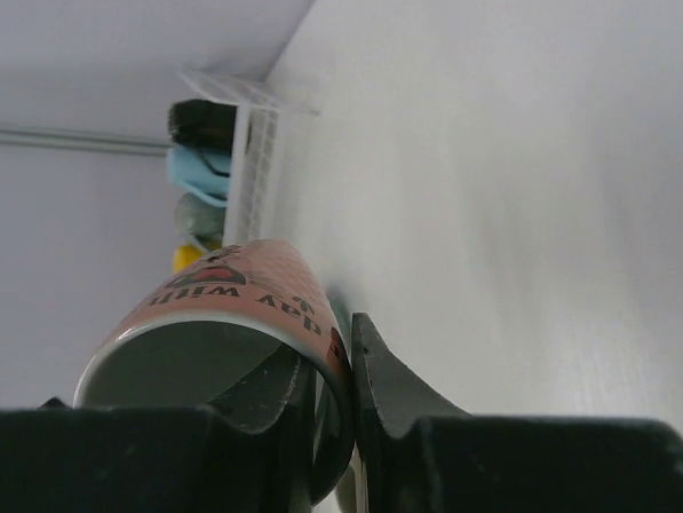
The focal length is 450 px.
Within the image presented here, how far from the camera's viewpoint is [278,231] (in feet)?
2.38

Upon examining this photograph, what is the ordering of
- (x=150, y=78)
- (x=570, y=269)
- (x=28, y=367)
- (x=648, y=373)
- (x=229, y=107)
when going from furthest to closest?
1. (x=28, y=367)
2. (x=150, y=78)
3. (x=229, y=107)
4. (x=570, y=269)
5. (x=648, y=373)

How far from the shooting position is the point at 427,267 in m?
0.40

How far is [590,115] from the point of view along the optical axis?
268 millimetres

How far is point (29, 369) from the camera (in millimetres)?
782

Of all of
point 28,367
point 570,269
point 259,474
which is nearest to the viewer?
point 259,474

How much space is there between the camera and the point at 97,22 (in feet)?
1.96

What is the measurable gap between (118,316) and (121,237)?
0.514 feet

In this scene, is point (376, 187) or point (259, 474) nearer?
point (259, 474)

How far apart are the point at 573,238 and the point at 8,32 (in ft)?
2.40

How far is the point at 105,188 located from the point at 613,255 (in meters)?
0.91

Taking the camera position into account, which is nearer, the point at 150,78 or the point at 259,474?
the point at 259,474

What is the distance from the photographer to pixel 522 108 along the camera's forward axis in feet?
1.02

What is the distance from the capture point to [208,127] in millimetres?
665

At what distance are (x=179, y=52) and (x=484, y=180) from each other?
0.55 meters

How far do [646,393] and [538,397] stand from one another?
2.89 inches

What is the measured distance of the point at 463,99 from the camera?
360mm

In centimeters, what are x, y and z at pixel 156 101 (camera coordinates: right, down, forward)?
(-32.9, -27.5, 79.7)

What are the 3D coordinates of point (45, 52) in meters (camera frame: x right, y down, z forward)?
(-0.424, -0.292, 0.642)

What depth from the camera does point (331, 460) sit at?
0.12 meters

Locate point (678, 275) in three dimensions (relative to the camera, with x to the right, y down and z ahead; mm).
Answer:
(175, 10, 228)

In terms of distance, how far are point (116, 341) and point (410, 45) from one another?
0.40 m

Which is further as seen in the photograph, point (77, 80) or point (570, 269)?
point (77, 80)
